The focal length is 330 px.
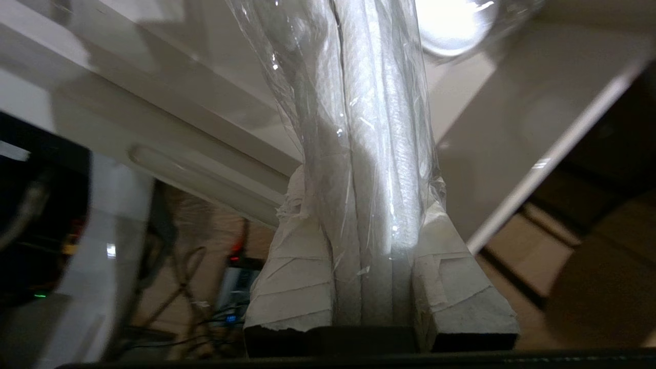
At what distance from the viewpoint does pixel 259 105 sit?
0.37 m

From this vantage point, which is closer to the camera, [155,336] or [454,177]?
[454,177]

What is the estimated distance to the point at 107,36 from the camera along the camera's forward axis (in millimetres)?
305

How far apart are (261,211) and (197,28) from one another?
22.7cm

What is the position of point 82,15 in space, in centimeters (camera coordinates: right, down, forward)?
(-22.3, -15.0, 29.3)

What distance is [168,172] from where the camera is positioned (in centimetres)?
18.9

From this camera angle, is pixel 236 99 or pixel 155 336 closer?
pixel 236 99

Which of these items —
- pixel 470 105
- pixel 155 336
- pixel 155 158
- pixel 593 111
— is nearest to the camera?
pixel 155 158

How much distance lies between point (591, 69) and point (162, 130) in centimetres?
38.1

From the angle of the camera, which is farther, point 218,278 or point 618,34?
point 218,278

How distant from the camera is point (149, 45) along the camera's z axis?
0.32 meters

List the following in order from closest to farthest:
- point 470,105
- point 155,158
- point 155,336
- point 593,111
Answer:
point 155,158 < point 593,111 < point 470,105 < point 155,336

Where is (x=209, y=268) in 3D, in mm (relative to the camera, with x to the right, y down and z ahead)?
(-337, 228, 905)

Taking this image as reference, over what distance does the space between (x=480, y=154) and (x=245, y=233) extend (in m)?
0.70

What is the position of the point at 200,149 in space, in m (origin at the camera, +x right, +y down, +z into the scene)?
(-0.080, -0.021, 0.202)

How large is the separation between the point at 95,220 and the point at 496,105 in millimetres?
613

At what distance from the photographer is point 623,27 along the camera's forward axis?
1.010 feet

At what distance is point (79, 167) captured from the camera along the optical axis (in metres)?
0.49

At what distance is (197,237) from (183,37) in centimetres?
65.1

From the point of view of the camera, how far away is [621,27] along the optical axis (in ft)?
1.02

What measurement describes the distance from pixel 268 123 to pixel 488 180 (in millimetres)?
252

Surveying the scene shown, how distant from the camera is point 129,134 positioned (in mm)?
173

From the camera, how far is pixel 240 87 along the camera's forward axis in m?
0.36
